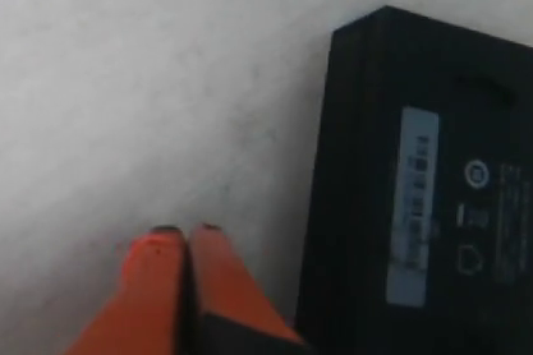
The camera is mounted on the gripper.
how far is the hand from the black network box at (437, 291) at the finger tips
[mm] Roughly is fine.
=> approx. 49 mm
